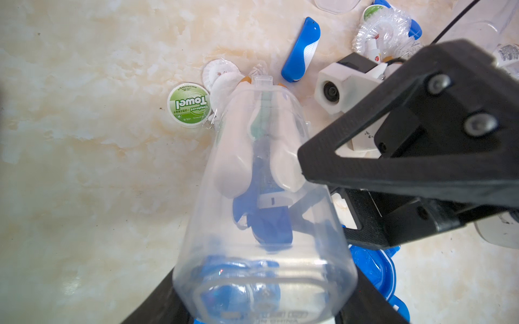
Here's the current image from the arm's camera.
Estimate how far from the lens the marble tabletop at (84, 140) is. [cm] The camera is 18 centimetres from the marble tabletop at (84, 140).
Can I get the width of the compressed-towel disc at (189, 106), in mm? Close to 45 millimetres.
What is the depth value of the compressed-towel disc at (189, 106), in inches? Looks like 8 inches.
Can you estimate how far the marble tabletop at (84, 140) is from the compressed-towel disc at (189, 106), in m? Around 0.10 metres, point to point.
